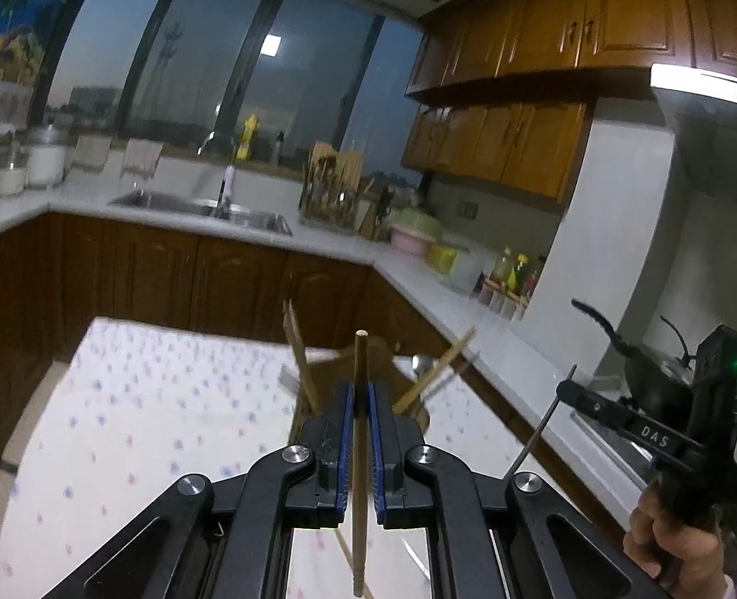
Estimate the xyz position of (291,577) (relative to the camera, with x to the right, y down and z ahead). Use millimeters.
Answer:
(-73, 273, 243)

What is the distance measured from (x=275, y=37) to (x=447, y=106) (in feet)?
3.53

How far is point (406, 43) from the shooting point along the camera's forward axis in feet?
5.54

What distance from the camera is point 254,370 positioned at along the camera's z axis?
1.801 ft

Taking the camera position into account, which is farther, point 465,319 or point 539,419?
point 465,319

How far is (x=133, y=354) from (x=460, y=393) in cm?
63.6

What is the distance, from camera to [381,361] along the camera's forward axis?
15.27 inches

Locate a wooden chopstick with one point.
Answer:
(359, 437)

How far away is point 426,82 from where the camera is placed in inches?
60.19

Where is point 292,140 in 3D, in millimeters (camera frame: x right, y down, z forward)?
(-430, -919, 1772)

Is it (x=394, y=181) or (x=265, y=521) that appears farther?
(x=394, y=181)

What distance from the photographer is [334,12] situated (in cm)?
150.8

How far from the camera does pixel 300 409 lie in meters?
0.33

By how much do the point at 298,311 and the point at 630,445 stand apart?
127.5cm

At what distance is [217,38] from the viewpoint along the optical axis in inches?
53.51

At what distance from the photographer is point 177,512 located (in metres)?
0.04

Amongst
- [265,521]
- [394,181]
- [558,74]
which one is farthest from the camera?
[394,181]

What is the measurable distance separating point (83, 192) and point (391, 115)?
175.9 centimetres
